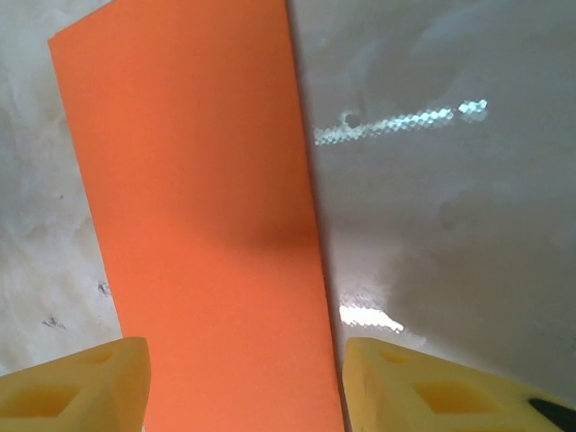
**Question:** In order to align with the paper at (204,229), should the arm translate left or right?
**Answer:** left

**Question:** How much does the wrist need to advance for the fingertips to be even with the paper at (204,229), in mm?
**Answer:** 40 millimeters

